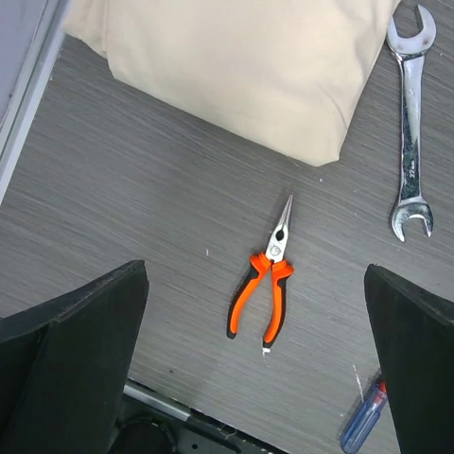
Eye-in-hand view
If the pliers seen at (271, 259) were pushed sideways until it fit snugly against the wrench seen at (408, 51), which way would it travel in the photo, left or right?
Right
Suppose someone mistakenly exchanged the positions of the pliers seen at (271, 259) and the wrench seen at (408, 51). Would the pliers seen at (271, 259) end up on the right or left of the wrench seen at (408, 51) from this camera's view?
Right
